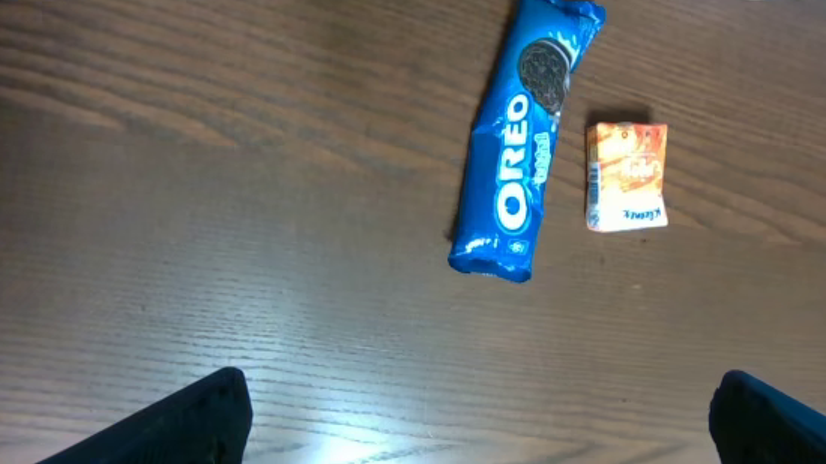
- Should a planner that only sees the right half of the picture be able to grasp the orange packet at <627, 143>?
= yes
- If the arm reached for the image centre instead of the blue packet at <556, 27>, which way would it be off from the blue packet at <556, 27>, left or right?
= left
